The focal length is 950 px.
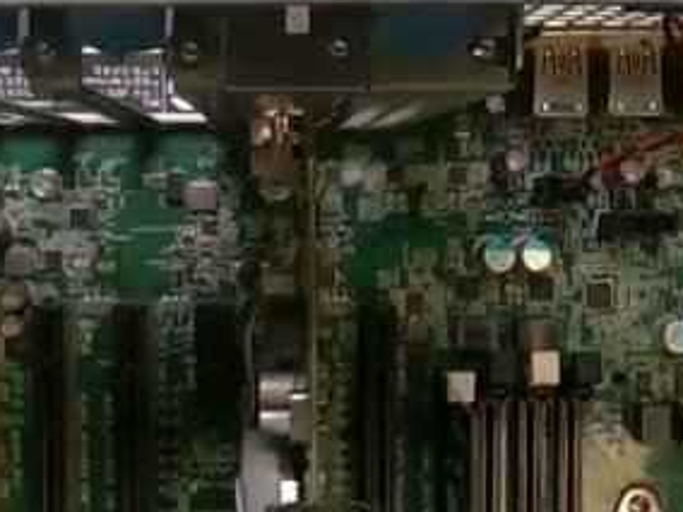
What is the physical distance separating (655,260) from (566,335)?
30 millimetres

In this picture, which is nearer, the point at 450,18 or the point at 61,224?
the point at 450,18

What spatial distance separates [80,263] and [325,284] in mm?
63

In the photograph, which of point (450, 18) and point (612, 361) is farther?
point (612, 361)

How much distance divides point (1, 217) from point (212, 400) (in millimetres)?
71

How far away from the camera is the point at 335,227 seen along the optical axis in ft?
0.803

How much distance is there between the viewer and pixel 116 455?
0.797 ft

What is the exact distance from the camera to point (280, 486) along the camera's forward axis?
18.6 cm

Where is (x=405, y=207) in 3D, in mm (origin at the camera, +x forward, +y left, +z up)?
(246, -16, 13)

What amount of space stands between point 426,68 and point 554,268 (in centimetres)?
12.7

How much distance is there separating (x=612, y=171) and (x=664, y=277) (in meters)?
0.031

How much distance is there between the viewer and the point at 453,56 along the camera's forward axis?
0.437 feet

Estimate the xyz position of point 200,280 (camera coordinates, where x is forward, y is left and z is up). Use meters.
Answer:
(0.243, 0.036, -0.006)

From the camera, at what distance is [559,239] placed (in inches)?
9.81

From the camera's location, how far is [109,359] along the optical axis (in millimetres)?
242

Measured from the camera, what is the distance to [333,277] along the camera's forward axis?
245mm

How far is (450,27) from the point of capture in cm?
12.1

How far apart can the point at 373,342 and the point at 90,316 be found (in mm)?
73

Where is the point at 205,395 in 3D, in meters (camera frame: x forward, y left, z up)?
(0.240, 0.035, -0.035)

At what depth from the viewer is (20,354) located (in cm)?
23.9

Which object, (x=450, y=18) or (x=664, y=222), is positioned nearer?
(x=450, y=18)
